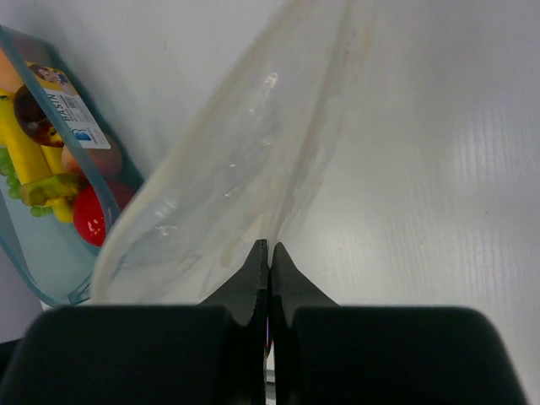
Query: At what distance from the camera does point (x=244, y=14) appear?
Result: 12.1 inches.
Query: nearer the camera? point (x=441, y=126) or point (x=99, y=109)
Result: Point (x=441, y=126).
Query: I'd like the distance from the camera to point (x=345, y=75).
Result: 11.0 inches.
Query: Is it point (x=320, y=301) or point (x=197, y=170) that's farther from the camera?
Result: Point (x=197, y=170).
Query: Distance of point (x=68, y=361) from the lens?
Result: 1.2 inches.
